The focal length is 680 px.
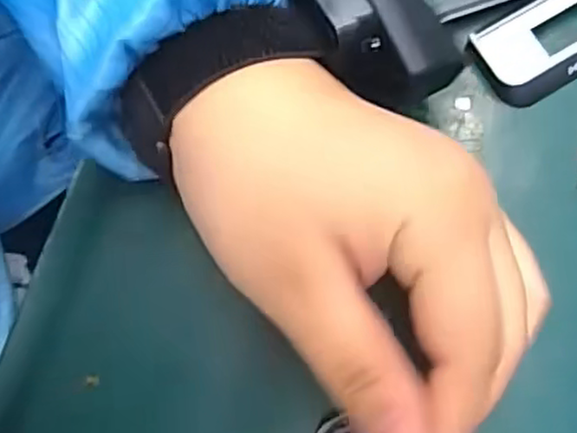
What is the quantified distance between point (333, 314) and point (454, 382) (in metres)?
0.037

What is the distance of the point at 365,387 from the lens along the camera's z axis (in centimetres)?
17.2

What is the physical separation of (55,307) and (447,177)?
0.157 metres

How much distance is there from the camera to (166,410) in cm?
25.2

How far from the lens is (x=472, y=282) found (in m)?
0.171

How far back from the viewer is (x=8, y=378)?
256mm

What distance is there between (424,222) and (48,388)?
15.5cm

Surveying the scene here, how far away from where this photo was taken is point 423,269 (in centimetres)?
17.1

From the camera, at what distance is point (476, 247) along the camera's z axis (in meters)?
0.170

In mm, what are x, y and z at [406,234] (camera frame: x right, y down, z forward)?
(31, 5, 170)

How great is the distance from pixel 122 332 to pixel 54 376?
0.027 meters

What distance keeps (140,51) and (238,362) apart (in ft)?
0.370

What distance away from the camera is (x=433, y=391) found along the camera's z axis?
6.84 inches

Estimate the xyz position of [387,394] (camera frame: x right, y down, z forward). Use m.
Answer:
(0.026, 0.046, 0.170)

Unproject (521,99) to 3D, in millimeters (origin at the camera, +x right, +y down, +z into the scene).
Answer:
(92, -46, 256)

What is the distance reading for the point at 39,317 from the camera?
0.261 meters

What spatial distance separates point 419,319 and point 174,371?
111mm

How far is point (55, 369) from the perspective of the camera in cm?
25.4
